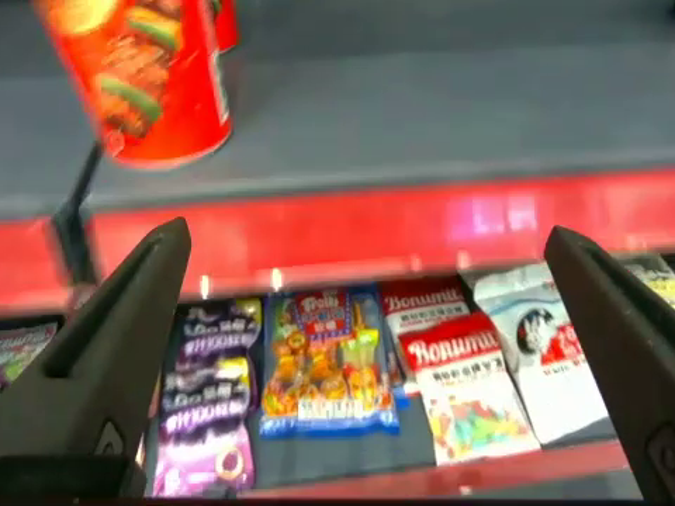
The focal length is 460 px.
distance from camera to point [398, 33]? Roughly 34.7 centimeters
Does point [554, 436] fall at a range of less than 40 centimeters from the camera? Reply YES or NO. NO
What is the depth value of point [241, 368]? Roughly 58.0 centimeters
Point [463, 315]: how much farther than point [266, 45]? Roughly 29.3 centimeters
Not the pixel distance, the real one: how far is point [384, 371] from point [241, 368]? Roughly 18.0 centimeters
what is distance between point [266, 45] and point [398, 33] Roughly 9.9 centimeters
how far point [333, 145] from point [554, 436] Roughly 48.9 centimeters
